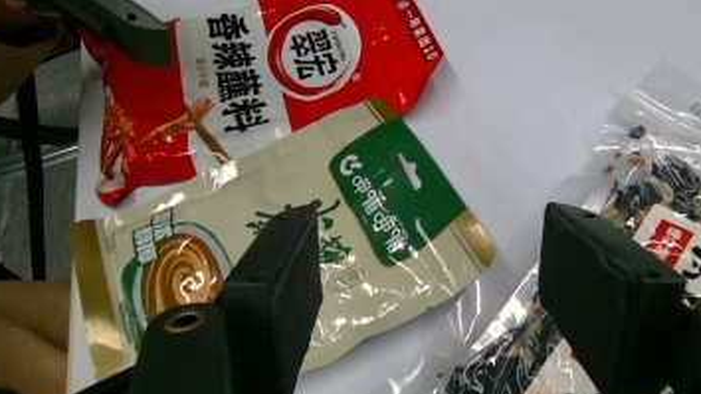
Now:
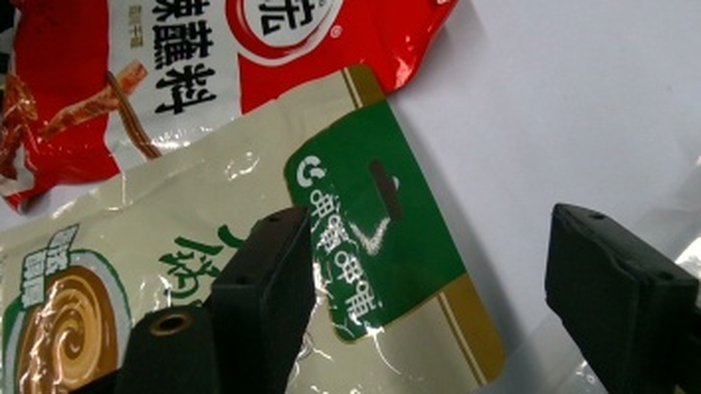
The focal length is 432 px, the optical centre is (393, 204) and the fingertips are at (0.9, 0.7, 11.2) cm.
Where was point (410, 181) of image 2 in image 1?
[425, 165]
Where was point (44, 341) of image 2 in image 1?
[164, 283]
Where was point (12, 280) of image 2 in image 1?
[126, 247]
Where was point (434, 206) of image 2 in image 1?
[442, 177]
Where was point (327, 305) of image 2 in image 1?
[371, 247]
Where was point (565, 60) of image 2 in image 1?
[511, 95]
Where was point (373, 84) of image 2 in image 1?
[389, 109]
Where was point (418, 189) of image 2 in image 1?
[430, 168]
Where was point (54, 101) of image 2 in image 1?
[147, 123]
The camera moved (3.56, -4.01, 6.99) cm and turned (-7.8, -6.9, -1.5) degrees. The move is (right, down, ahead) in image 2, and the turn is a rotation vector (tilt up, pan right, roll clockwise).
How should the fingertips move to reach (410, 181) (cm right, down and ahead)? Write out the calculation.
Same point in image 1: (425, 165)
Lens distortion: small
Corrected for the turn = (425, 165) rotated by (7.8, 6.9, 1.5) degrees = (481, 105)
Shift in y = 105 - 181 = -76 px
Pixels from centre = 105 - 204 = -99 px
Depth = (focal length * move down - pixels from centre * move ahead) / shift = (432 * (-4.01) - (-99) * 6.99) / (-76) = (-1732.32 - (-692.01)) / (-76) = -1040.31 / (-76) = 13.7 cm
Right of the camera = (x - centre x) * depth / focal length = (410 - 393) * 13.7 / 432 = 0.5 cm
Down from the camera = (y - centre y) * depth / focal length = (181 - 204) * 13.7 / 432 = -0.7 cm
From the fingertips = (right, down, depth) - fingertips = (0.5, -0.7, 13.7) - (0.9, 0.7, 11.2) = (-0.4, -1.4, 2.5) cm
Would the fingertips close on that exact spot? no
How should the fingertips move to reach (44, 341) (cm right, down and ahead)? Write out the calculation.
Same point in image 1: (164, 283)
Lens distortion: small
Corrected for the turn = (164, 283) rotated by (7.8, 6.9, 1.5) degrees = (229, 216)
Shift in x = 229 - 44 = 185 px
Pixels from centre = 229 - 393 = -164 px
Depth = (focal length * move right - pixels from centre * move ahead) / shift = (432 * 3.56 - (-164) * 6.99) / 185 = (1537.92 - (-1146.36)) / 185 = 2684.28 / 185 = 14.5 cm
Right of the camera = (x - centre x) * depth / focal length = (44 - 393) * 14.5 / 432 = -11.7 cm
Down from the camera = (y - centre y) * depth / focal length = (341 - 204) * 14.5 / 432 = 4.6 cm
From the fingertips = (right, down, depth) - fingertips = (-11.7, 4.6, 14.5) - (0.9, 0.7, 11.2) = (-12.6, 3.9, 3.3) cm
Would the fingertips close on that exact spot? no
